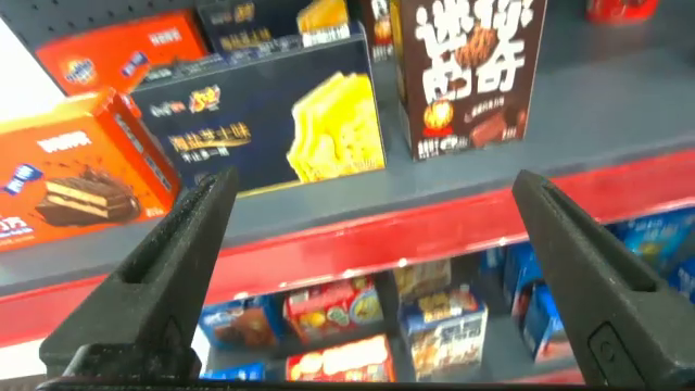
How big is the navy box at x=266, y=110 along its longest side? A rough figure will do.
The span of the navy box at x=266, y=110 along its longest direction is 0.16 m.
